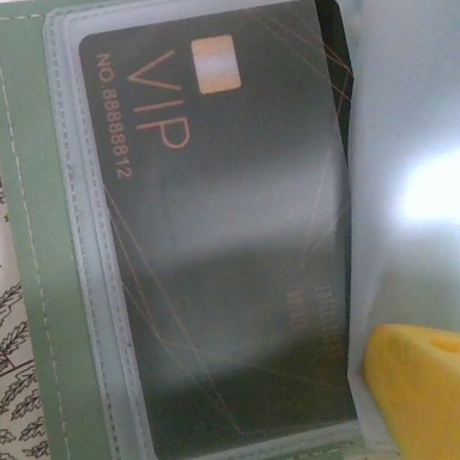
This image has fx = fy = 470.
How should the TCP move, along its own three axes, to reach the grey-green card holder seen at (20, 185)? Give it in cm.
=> left by 3.0 cm; up by 2.9 cm; forward by 1.4 cm
